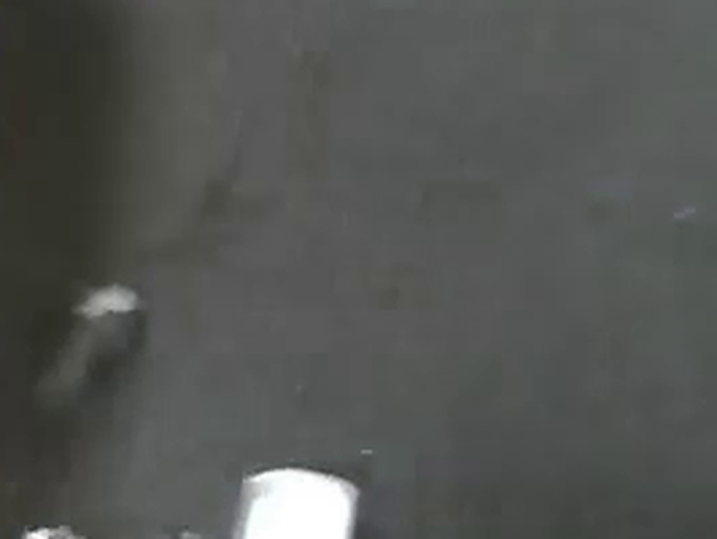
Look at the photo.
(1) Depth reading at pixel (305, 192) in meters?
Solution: 0.228 metres
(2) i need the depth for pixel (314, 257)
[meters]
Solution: 0.224 metres
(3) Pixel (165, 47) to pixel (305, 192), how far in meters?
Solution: 0.039 metres
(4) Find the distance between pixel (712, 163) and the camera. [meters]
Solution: 0.241 metres
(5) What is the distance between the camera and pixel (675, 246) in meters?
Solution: 0.235 metres
